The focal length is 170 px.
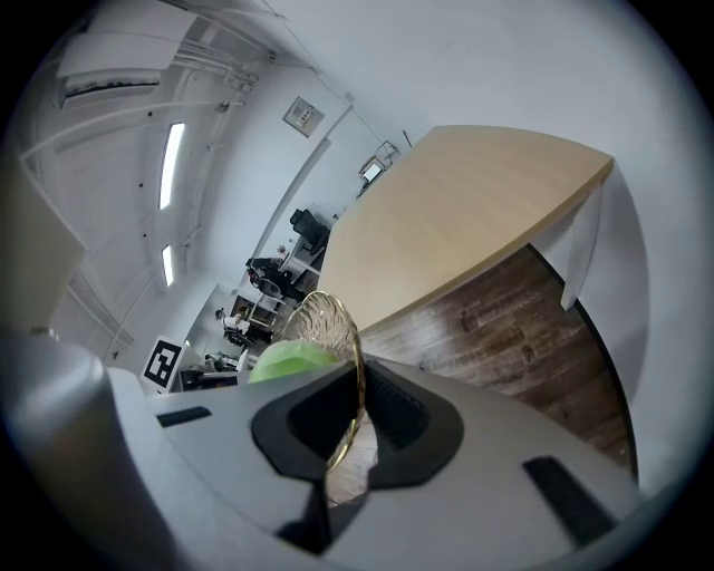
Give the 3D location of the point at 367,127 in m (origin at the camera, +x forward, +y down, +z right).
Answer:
(2.134, -2.488, 0.119)

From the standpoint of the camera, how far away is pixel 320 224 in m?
3.114

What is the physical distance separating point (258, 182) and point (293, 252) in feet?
5.216

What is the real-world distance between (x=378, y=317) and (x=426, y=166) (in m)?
0.623

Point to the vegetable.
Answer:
(283, 360)

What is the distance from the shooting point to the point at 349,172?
2720mm

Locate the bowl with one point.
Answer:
(325, 317)

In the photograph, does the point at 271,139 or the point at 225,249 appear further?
the point at 225,249

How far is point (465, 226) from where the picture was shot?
31.5cm

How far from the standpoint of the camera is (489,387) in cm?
63.2

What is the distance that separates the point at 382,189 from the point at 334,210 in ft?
8.804

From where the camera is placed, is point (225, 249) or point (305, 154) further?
point (225, 249)

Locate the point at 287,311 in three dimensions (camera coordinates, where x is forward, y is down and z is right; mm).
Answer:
(4430, 800, -2022)

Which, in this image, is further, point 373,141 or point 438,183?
point 373,141

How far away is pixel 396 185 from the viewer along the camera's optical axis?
0.711 metres

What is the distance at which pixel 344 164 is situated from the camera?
261.4cm

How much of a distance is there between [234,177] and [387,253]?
150.94 inches

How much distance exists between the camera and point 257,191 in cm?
281.9

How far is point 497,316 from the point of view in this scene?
76.5cm
